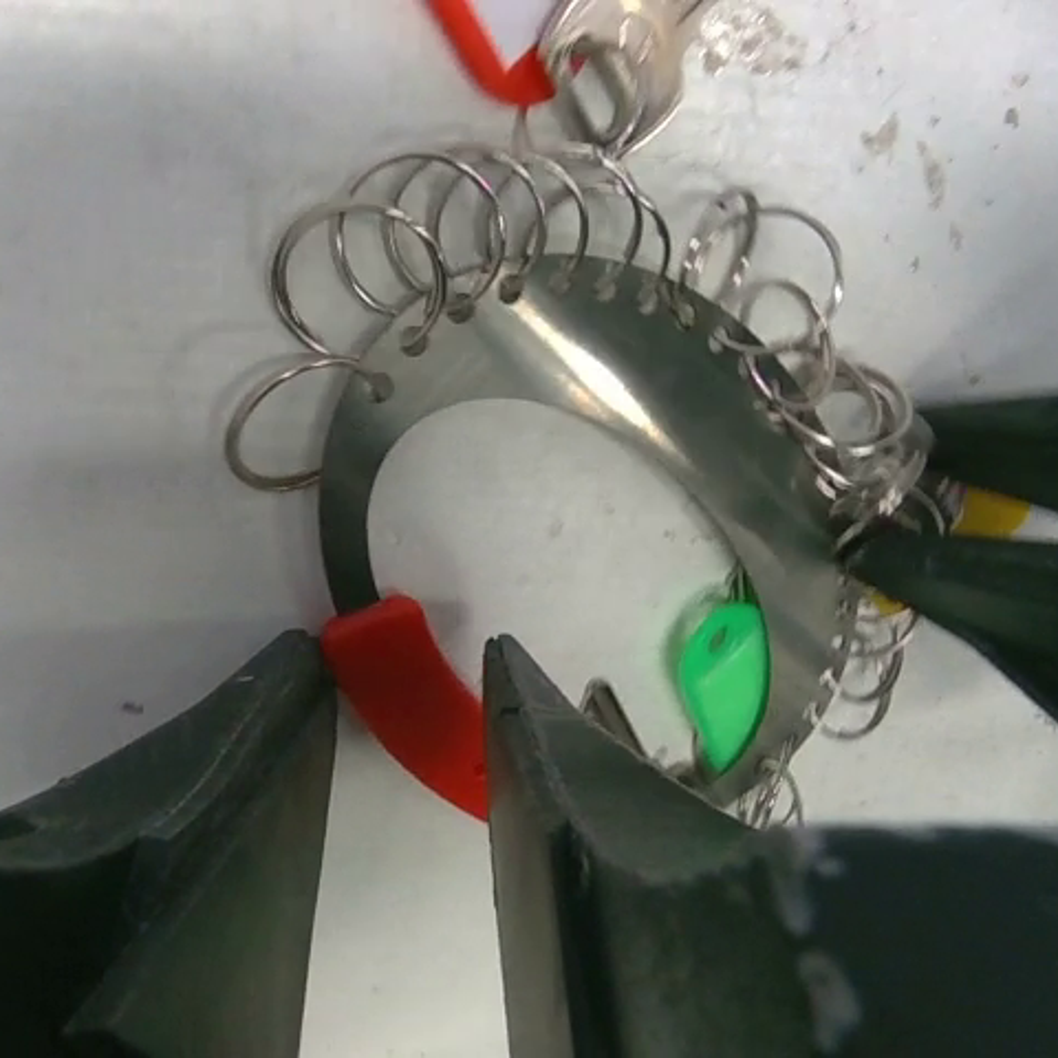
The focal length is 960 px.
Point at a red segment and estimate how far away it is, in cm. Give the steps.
Location: (415, 704)
Edge pixels: (377, 739), (463, 685)
Size in the image = √((463 − 377)² + (739 − 685)²) = 102 px
Physical size ≈ 1.7 cm
Distance from the camera = focal length × physical size / size in the image = 960 × 1.7 / 102 = 16.0 cm
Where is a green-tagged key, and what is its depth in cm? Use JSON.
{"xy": [728, 649], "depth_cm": 18.5}
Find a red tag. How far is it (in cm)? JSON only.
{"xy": [499, 71], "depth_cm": 13.0}
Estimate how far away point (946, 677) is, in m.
0.232
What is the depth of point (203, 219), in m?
0.121
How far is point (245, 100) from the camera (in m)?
0.118
